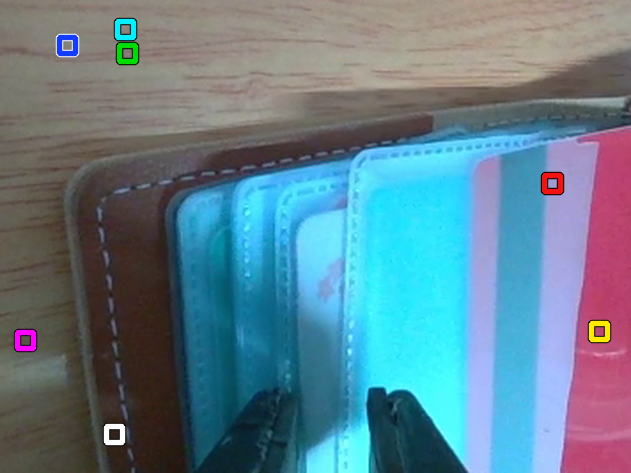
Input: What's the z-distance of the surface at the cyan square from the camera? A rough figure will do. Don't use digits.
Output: three inches
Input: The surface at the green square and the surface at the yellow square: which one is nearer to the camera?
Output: the surface at the green square
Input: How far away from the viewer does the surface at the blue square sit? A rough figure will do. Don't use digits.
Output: three inches
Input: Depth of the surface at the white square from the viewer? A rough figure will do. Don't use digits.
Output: four inches
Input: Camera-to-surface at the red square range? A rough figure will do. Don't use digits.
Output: four inches
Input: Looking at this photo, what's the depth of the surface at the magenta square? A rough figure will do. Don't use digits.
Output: three inches
